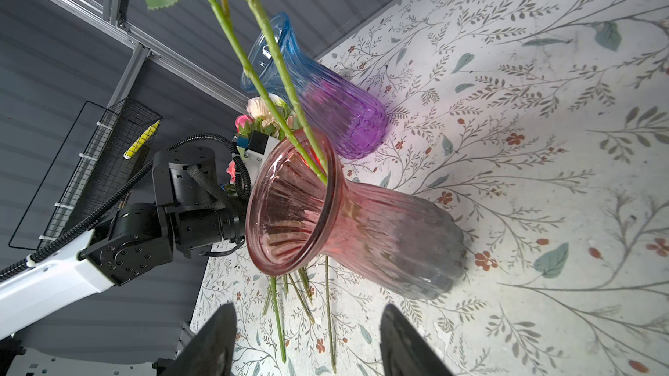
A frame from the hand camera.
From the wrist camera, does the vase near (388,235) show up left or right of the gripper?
Right for the vase near (388,235).
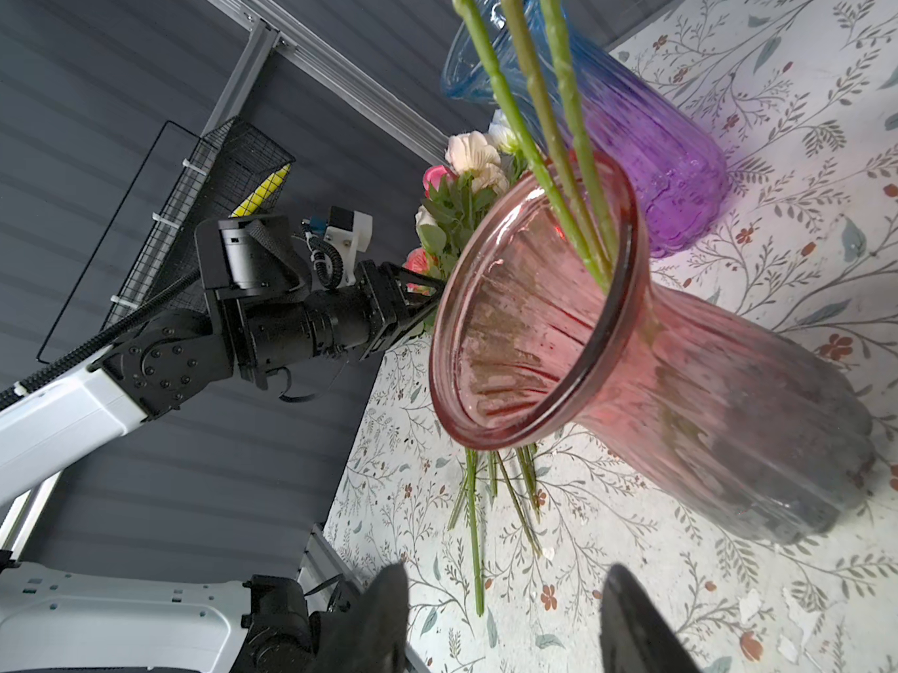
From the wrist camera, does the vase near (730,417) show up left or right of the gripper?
Right for the vase near (730,417).
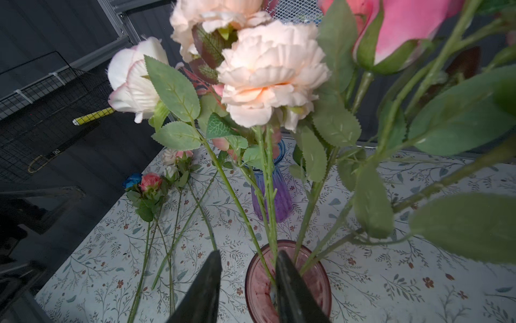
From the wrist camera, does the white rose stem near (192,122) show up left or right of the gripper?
Left for the white rose stem near (192,122).
